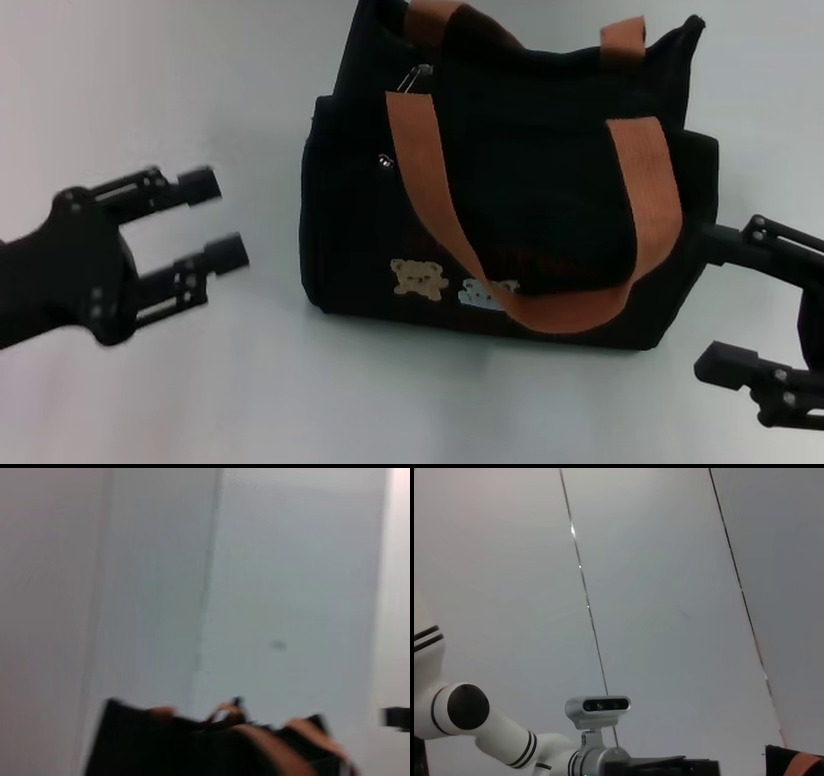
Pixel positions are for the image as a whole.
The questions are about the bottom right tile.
the point at (624,555) depth estimate: 965 millimeters
foreground pick, the point at (686,504) vs the point at (525,638): the point at (525,638)
measured distance the point at (438,610) to the point at (453,508): 231 millimeters
the point at (453,508) depth estimate: 861 millimeters
distance from the point at (525,638) to the point at (494,518): 281 millimeters
